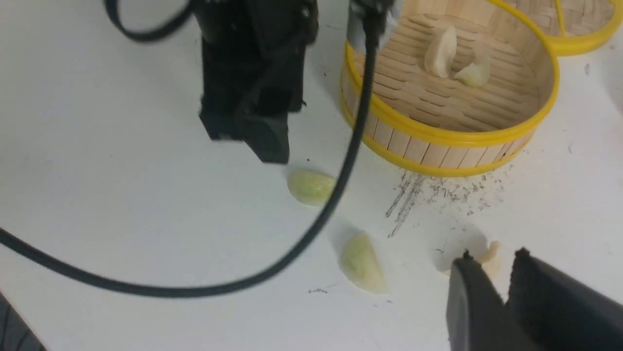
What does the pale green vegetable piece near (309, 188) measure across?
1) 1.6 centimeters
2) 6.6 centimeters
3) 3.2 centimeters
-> 3) 3.2 centimeters
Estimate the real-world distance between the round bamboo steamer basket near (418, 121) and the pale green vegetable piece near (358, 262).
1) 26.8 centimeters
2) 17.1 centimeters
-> 2) 17.1 centimeters
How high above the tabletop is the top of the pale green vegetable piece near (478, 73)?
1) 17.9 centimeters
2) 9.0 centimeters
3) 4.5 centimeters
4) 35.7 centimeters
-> 3) 4.5 centimeters
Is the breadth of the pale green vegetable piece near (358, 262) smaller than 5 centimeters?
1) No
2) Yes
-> 2) Yes
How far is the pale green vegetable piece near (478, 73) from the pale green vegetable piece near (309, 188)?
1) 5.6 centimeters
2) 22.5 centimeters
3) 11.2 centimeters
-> 2) 22.5 centimeters
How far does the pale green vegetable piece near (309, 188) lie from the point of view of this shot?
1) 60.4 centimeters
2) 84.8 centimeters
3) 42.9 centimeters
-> 3) 42.9 centimeters
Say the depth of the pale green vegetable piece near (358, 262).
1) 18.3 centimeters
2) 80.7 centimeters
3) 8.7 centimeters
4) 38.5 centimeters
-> 4) 38.5 centimeters
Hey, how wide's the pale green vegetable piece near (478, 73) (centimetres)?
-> 2.8 centimeters.
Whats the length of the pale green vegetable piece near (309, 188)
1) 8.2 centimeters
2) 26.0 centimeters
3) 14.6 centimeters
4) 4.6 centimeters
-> 4) 4.6 centimeters
